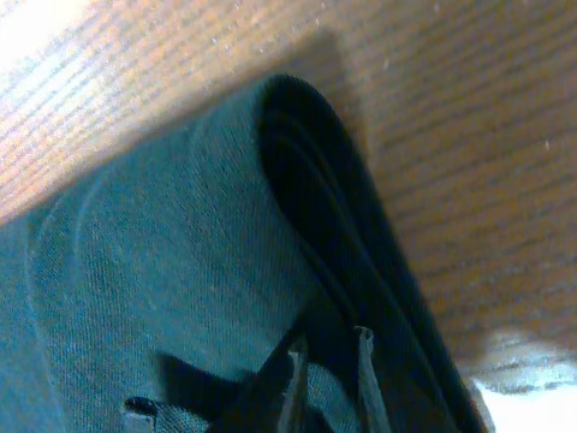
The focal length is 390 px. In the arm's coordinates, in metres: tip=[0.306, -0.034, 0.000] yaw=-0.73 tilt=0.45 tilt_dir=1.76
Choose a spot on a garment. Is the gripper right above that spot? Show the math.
Garment: pixel (210, 254)
Where the gripper would land: (330, 358)
Offset right in the picture ≈ -0.027 m
Offset up in the picture ≈ 0.026 m
Picture right, in the arm's axes = (cos(yaw), sin(yaw)) = (cos(-0.73), sin(-0.73)) = (0.745, -0.667)
Picture up, in the arm's axes = (-sin(yaw), cos(yaw)) = (0.667, 0.745)
Move = offset right × picture right + offset up × picture up = -0.027 × (0.745, -0.667) + 0.026 × (0.667, 0.745) = (-0.003, 0.037) m
New position = tip + move = (0.306, -0.034) + (-0.003, 0.037) = (0.303, 0.003) m
Distance to move = √((-0.003)² + 0.037²) = 0.037 m
Lined up (within 0.02 m)? 0.037 ≥ 0.02, so no
